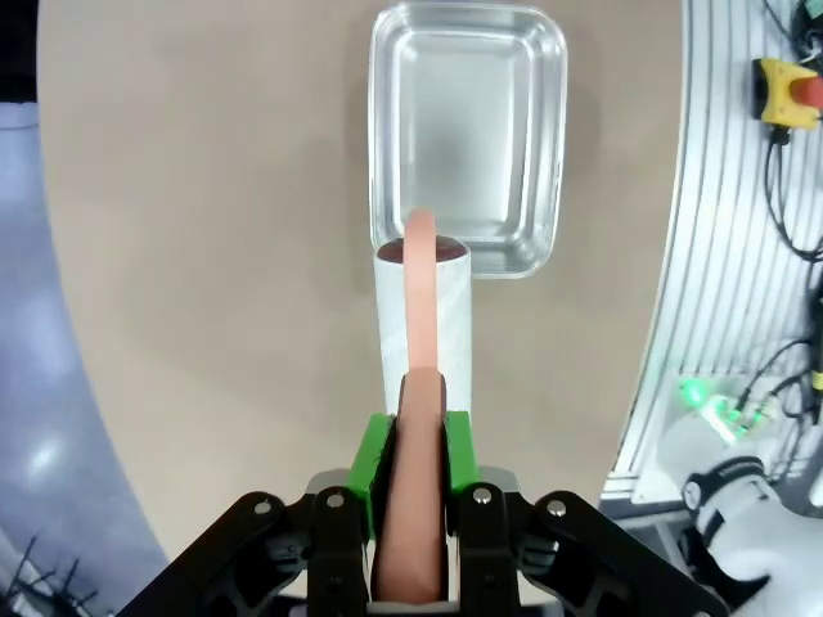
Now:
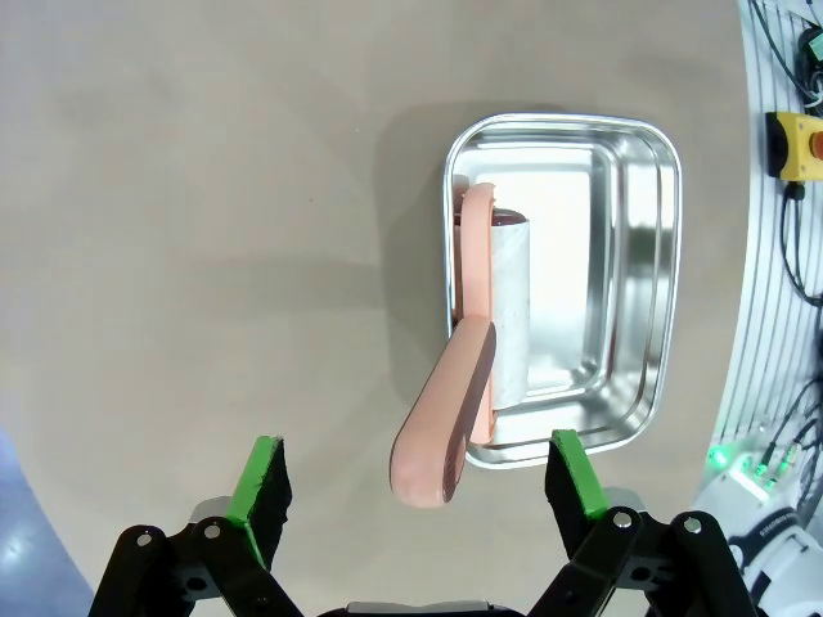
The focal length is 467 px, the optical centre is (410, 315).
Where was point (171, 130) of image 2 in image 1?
[211, 25]
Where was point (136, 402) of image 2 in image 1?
[161, 219]
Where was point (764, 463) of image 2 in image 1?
[738, 409]
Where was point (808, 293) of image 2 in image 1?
[797, 246]
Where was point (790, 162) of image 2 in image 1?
[769, 104]
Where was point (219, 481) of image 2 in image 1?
[212, 289]
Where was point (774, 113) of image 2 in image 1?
[760, 60]
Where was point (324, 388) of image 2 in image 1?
[297, 213]
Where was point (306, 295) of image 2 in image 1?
[290, 139]
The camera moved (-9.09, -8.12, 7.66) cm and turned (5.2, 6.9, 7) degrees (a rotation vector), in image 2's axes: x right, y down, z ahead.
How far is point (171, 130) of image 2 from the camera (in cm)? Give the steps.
In image 1: (211, 25)
Lens distortion: too large to triangulate
Depth ≈ 22.4 cm
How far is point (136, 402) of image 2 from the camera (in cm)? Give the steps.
In image 1: (161, 219)
Lens distortion: too large to triangulate
Depth ≈ 27.2 cm
